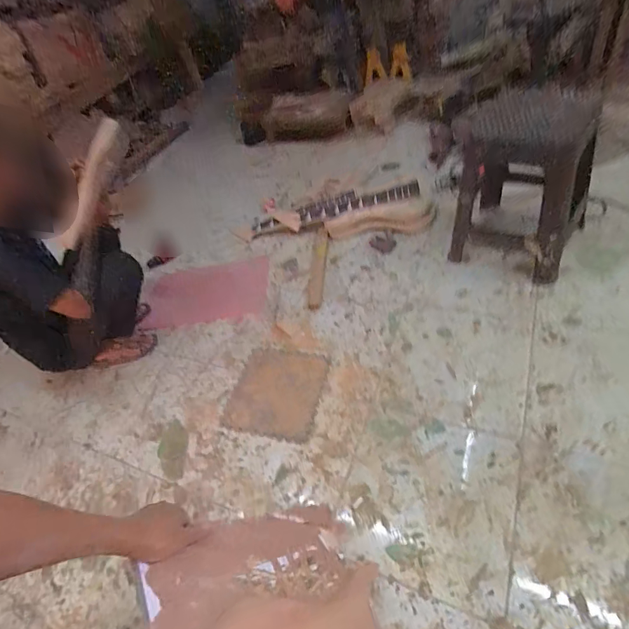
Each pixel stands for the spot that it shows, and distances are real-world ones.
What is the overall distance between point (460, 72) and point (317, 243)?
1.153m

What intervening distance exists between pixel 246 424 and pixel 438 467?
580mm

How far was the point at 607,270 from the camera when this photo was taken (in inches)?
48.91

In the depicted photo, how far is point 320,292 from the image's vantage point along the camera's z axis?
1498mm

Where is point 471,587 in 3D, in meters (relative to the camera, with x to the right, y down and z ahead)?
(0.329, 0.574, 0.828)

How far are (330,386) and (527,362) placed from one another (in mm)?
571

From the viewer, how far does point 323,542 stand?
2.391 ft

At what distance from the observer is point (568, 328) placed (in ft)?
3.745

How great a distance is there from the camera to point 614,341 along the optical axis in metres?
1.103

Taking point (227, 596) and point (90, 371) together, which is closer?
point (227, 596)

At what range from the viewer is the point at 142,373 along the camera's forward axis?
4.704 feet

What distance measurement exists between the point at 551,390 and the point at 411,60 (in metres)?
1.986

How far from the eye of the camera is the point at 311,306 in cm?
148.8

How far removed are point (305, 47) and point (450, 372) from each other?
1522 mm

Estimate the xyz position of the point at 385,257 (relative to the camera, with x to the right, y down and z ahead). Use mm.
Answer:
(280, -225, 1545)

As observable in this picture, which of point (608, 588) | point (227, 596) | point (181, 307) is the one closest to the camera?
point (227, 596)

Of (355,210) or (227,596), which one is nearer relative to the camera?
(227,596)

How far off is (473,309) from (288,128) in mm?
1685

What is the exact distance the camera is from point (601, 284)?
1210 mm

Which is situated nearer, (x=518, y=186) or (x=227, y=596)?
(x=227, y=596)

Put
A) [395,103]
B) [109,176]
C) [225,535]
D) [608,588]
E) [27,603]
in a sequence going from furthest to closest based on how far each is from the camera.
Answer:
1. [395,103]
2. [109,176]
3. [27,603]
4. [608,588]
5. [225,535]

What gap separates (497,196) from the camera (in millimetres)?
1431

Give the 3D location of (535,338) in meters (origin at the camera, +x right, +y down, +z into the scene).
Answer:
(0.645, 0.070, 1.151)
